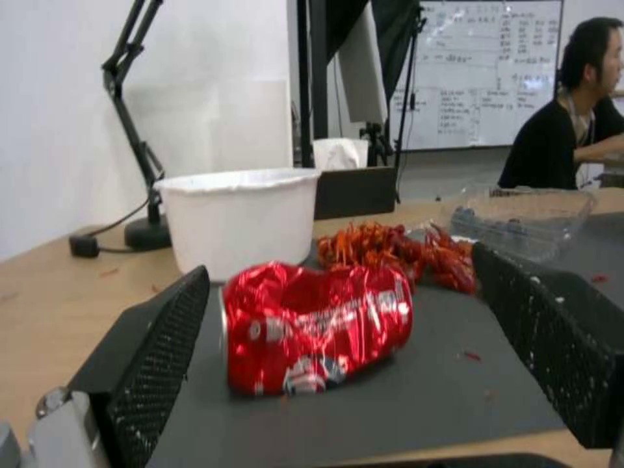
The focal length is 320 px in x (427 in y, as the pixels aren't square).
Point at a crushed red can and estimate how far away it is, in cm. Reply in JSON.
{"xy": [302, 329], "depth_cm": 21.2}
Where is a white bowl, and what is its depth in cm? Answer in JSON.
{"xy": [239, 220], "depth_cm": 35.0}
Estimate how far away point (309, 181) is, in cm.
39.8
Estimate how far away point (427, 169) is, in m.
2.76
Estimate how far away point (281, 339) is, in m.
0.21
